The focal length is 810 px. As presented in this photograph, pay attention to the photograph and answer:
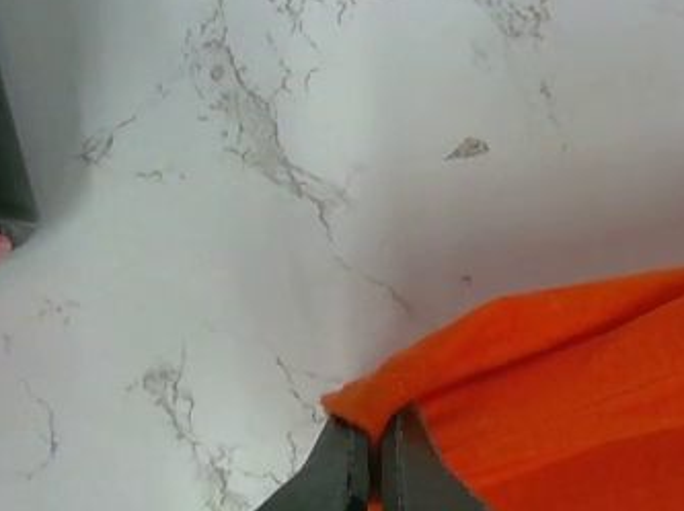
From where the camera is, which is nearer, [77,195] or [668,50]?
[668,50]

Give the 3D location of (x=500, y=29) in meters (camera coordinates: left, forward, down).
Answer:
(-0.045, 0.233, -0.064)

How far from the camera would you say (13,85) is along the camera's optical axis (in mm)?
254

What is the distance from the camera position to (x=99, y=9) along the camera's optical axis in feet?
0.827

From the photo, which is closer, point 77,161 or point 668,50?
point 668,50

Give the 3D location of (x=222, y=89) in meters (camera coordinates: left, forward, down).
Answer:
(0.035, 0.244, -0.049)

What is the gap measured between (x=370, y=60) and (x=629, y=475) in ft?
0.444

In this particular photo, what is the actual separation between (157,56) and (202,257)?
62 millimetres

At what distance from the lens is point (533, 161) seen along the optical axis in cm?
22.8

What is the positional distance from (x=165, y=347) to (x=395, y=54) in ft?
0.357

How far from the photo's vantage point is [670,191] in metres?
0.222

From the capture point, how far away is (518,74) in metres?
0.231

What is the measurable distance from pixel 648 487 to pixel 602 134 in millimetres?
98

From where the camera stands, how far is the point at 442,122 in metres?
0.233

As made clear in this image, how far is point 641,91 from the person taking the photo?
22.6 cm

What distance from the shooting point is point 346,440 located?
119 mm

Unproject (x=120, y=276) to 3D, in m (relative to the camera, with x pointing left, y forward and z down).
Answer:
(0.066, 0.244, 0.006)

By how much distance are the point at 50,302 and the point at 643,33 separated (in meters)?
0.190

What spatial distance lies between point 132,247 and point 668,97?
0.526 ft

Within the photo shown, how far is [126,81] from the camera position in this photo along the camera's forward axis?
249 mm
